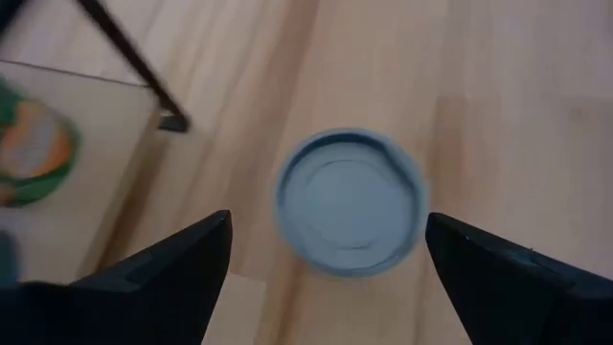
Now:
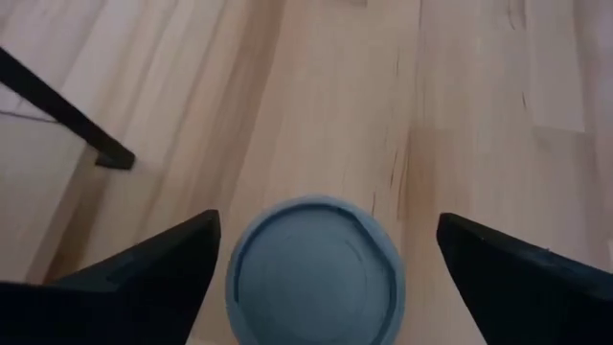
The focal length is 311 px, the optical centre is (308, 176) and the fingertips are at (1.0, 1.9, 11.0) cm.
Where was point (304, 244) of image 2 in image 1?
[336, 168]
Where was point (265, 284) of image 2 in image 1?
[305, 200]
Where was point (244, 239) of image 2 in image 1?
[287, 163]
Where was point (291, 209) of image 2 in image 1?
[328, 139]
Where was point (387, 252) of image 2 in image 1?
[412, 178]
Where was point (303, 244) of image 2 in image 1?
[335, 168]
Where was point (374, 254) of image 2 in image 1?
[400, 180]
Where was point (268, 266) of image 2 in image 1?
[307, 187]
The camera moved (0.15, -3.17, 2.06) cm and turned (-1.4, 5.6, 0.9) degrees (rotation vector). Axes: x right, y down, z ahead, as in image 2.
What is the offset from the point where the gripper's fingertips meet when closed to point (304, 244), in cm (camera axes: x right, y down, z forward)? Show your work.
In image 1: (336, 168)
Lens distortion: small
With the camera's turn undone = (336, 168) rotated by (1.4, -5.6, -0.9) degrees = (305, 160)
Shift in y = 160 − 244 = -84 px
Pixels from centre = 160 − 176 = -16 px
Depth = (focal length × move down − pixels from centre × move ahead) / shift = (311 × (-3.17) − (-16) × 2.06) / (-84) = (-985.87 − (-32.96)) / (-84) = -952.91 / (-84) = 11.3 cm
Right of the camera = (x − centre x) × depth / focal length = (304 − 308) × 11.3 / 311 = -0.1 cm
Down from the camera = (y − centre y) × depth / focal length = (244 − 176) × 11.3 / 311 = 2.5 cm
From the fingertips = (right, down, depth) − fingertips = (-0.1, 2.5, 11.3) − (1.0, 1.9, 11.0) = (-1.1, 0.6, 0.3) cm
Would closing now pinch that exact spot? yes
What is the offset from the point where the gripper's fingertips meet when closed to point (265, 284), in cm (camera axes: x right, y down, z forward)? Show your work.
In image 1: (305, 200)
Lens distortion: small
With the camera's turn undone = (305, 200) rotated by (1.4, -5.6, -0.9) degrees = (275, 193)
Shift in y = 193 − 284 = -91 px
Pixels from centre = 193 − 176 = 17 px
Depth = (focal length × move down − pixels from centre × move ahead) / shift = (311 × (-3.17) − 17 × 2.06) / (-91) = (-985.87 − 35.02) / (-91) = -1020.89 / (-91) = 11.2 cm
Right of the camera = (x − centre x) × depth / focal length = (265 − 308) × 11.2 / 311 = -1.5 cm
Down from the camera = (y − centre y) × depth / focal length = (284 − 176) × 11.2 / 311 = 3.9 cm
From the fingertips = (right, down, depth) − fingertips = (-1.5, 3.9, 11.2) − (1.0, 1.9, 11.0) = (-2.5, 2.0, 0.2) cm
Would closing now pinch that exact spot? no
